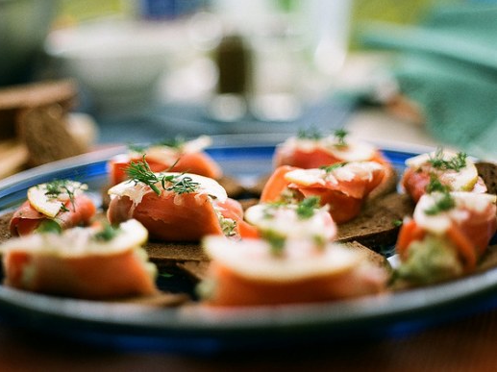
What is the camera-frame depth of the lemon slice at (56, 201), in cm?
45.0
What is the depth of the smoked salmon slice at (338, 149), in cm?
50.2
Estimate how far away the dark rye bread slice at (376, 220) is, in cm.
45.3
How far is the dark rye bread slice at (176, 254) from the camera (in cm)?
41.9
